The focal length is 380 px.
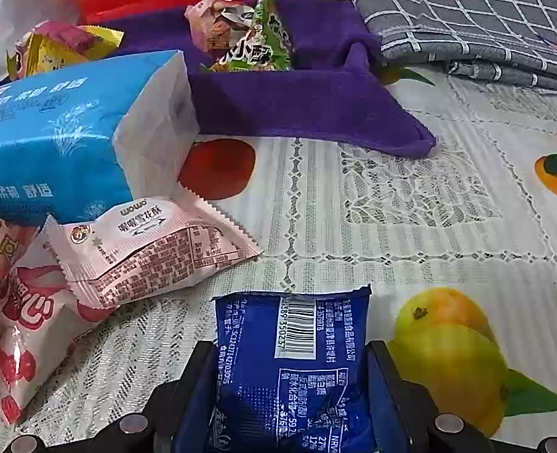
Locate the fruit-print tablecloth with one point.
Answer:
[466,218]

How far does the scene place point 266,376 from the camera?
0.101 meters

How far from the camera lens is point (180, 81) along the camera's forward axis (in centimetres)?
18.7

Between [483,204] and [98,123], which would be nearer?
[98,123]

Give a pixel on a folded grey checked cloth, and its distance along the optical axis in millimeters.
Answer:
(484, 1), 315 millimeters

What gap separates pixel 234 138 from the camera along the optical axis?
0.711 feet

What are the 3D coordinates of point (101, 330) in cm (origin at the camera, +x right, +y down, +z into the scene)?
(-6.9, 3.9, 13.3)

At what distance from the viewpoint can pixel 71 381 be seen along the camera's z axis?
4.59 inches

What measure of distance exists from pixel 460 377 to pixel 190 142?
17.9 cm

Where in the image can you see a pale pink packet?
(152, 248)

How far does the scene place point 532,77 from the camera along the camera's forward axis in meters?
0.263

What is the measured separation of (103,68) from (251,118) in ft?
0.291

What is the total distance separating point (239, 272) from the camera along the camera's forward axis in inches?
5.93

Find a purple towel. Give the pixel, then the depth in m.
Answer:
(312, 100), 0.199 m

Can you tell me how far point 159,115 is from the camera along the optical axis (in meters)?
0.169

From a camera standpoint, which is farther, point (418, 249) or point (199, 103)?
point (199, 103)

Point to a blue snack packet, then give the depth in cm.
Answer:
(291, 378), 10.0 cm

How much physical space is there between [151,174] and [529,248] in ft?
0.582

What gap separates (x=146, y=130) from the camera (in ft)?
0.518

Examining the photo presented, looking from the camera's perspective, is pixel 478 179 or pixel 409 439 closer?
pixel 409 439

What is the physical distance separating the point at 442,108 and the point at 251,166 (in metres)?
0.140

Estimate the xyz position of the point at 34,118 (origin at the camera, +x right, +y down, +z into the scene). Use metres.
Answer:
(-0.112, -0.052, 0.144)
